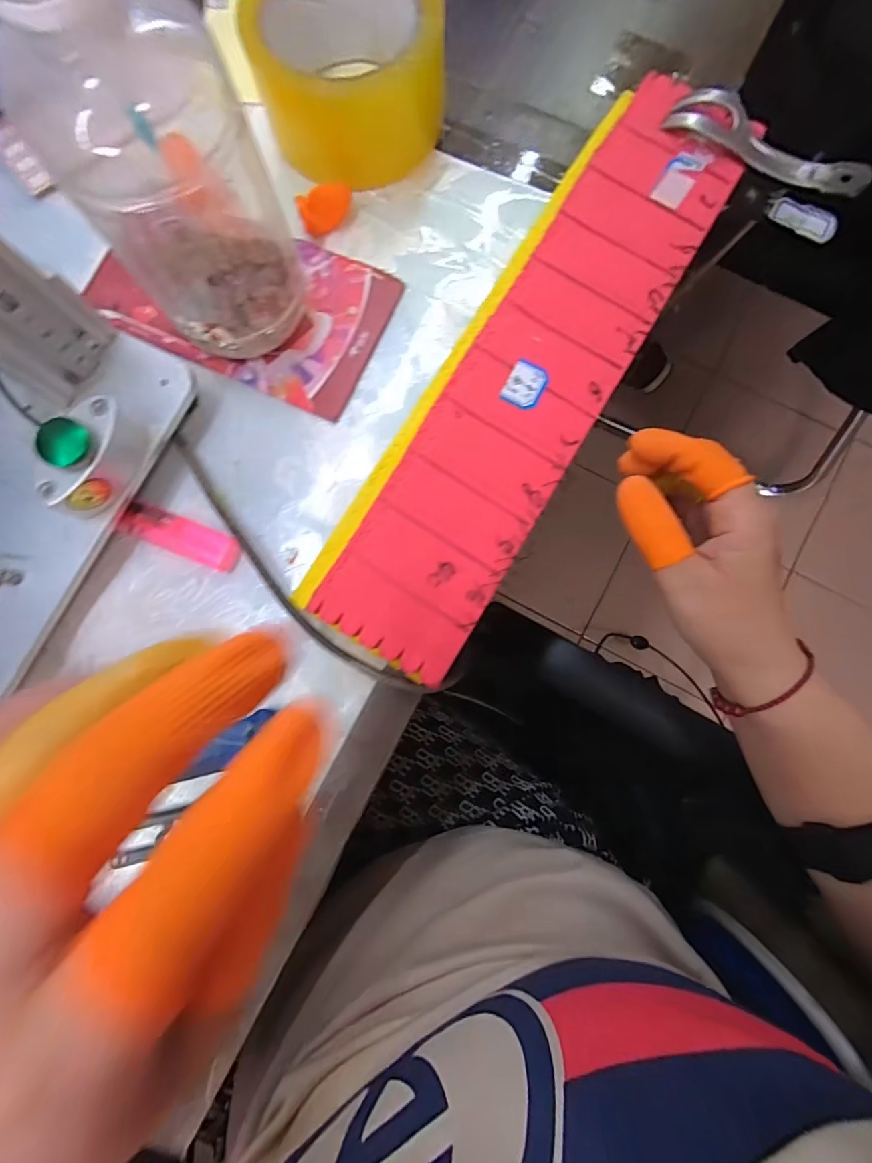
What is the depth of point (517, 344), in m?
0.241
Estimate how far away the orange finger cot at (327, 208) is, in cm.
27.3
